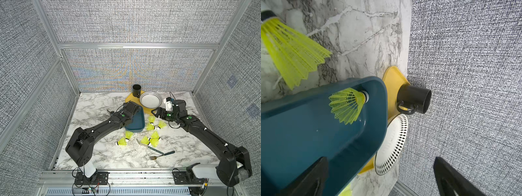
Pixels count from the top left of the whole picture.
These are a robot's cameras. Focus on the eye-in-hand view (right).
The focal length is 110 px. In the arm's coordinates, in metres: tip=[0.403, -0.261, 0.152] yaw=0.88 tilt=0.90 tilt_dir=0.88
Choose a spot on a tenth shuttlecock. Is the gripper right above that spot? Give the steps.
Tenth shuttlecock: pixel (290, 50)
Where the gripper would land: (309, 108)
Offset right in the image ~ -0.009 m
Offset up in the image ~ 0.080 m
Image right, in the arm's axes = (cos(yaw), sin(yaw)) = (cos(0.88), sin(0.88)) = (0.637, 0.771)
Image up, in the arm's axes = (-sin(yaw), cos(yaw)) = (-0.771, 0.637)
Move = offset right * image right + offset up * image up = -0.009 * (0.637, 0.771) + 0.080 * (-0.771, 0.637) = (-0.067, 0.044) m
Goal = tip + move = (0.403, -0.261) + (-0.067, 0.044) = (0.336, -0.217) m
Length of the move = sqrt((-0.067)**2 + 0.044**2) = 0.080 m
Lined up (within 0.02 m)? 0.080 >= 0.02, so no
